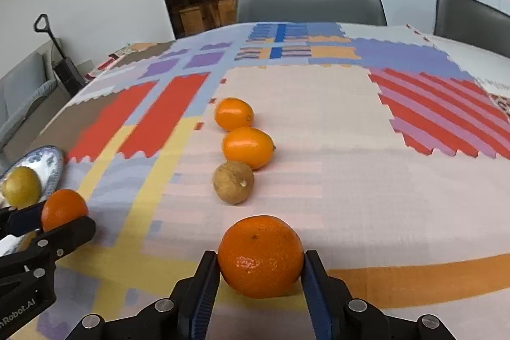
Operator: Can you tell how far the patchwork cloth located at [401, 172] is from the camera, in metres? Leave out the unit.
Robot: 0.174
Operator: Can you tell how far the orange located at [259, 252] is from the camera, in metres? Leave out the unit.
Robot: 0.104
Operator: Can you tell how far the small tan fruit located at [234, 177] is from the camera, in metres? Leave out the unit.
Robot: 0.160
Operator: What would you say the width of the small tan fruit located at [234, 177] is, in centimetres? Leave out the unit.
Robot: 2.6
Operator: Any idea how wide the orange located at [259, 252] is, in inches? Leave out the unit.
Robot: 1.5
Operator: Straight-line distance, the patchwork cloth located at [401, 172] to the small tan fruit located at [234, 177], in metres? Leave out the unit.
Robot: 0.125
